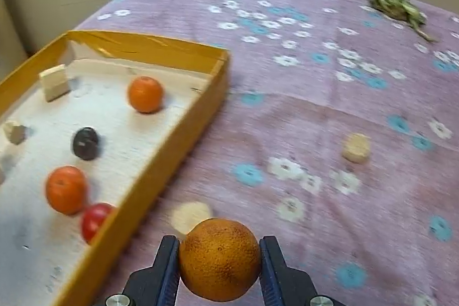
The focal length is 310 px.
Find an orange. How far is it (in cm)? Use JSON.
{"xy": [219, 266], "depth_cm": 10.2}
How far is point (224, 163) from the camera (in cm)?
24.4
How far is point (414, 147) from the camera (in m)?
0.237
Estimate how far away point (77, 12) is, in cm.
146.3
